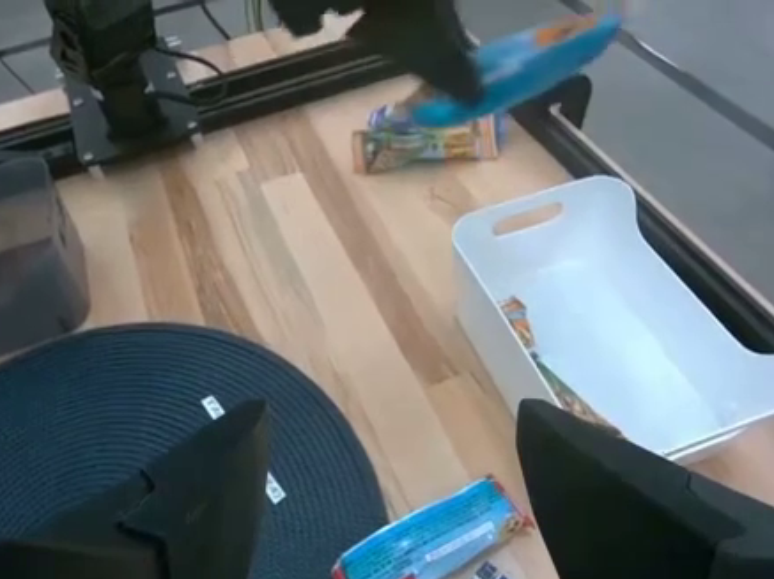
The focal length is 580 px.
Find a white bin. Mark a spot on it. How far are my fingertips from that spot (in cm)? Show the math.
Where the fingertips would meet: pixel (395, 421), depth ≈ 10.9 cm
White bin: pixel (634, 344), depth ≈ 41.7 cm
Forward = object depth − fingertip depth = 41.7 − 10.9 = 30.8 cm
Right of the fingertips ≈ 20.5 cm
Down from the fingertips ≈ -0.3 cm
Total distance = √(forward² + right² + down²) = √(30.8² + 20.5² + (-0.3)²) = 37.0 cm
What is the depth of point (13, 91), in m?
2.231
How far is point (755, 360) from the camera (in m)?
0.351
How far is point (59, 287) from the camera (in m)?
0.439
